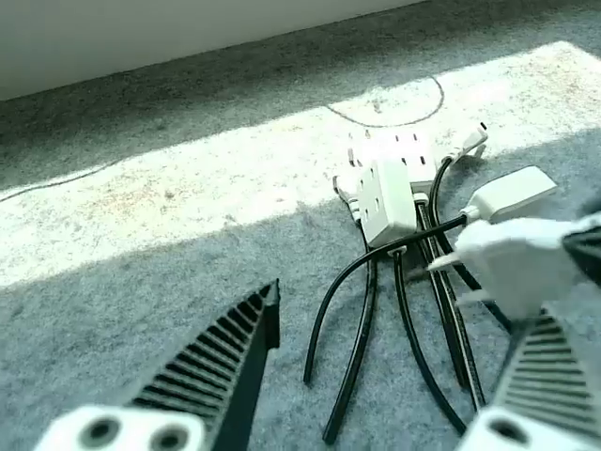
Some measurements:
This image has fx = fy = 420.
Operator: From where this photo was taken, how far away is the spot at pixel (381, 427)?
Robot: 18.8 cm.
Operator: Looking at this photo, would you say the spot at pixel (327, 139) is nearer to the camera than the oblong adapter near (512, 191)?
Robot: No.
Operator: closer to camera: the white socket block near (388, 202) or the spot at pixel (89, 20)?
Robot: The white socket block near (388, 202).
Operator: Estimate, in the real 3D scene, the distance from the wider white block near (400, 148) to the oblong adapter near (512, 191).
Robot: 7.1 cm.
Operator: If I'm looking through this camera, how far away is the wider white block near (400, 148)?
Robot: 27.5 cm.
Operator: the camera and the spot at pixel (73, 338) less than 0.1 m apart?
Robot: No.
